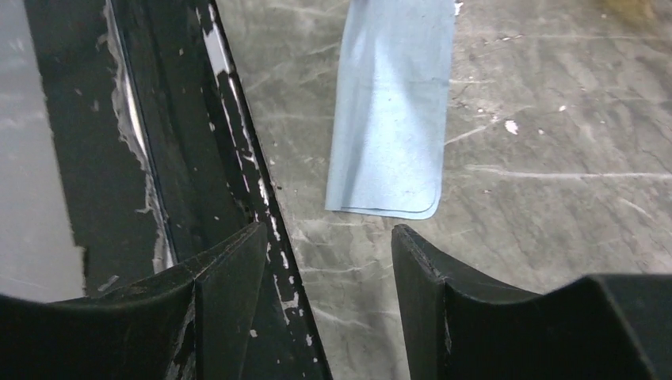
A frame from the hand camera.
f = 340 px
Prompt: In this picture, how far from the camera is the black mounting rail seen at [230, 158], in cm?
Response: 19.7 centimeters

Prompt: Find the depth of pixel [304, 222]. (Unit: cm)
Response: 18.8 centimeters

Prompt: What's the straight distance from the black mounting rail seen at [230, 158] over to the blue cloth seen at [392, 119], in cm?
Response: 9.5 centimeters

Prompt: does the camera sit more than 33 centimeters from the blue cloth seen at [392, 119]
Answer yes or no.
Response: no

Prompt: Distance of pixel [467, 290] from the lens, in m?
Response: 0.074 meters

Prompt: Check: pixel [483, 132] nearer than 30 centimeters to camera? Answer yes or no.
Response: yes

